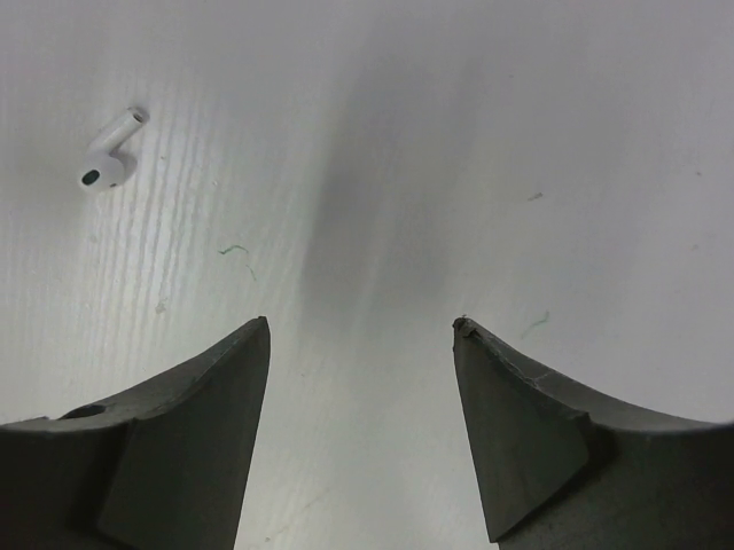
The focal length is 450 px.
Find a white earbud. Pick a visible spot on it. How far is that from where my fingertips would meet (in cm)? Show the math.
Where the fingertips would meet: pixel (361, 327), depth ≈ 14.9 cm
White earbud: pixel (103, 171), depth ≈ 15.1 cm
Forward = object depth - fingertip depth = 15.1 - 14.9 = 0.2 cm
Right of the fingertips ≈ -8.8 cm
Down from the fingertips ≈ -5.3 cm
Straight-line distance = sqrt(forward^2 + right^2 + down^2) = sqrt(0.2^2 + (-8.8)^2 + (-5.3)^2) = 10.3 cm
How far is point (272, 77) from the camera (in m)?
0.158
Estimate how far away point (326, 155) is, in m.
0.168
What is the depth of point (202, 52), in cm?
15.3
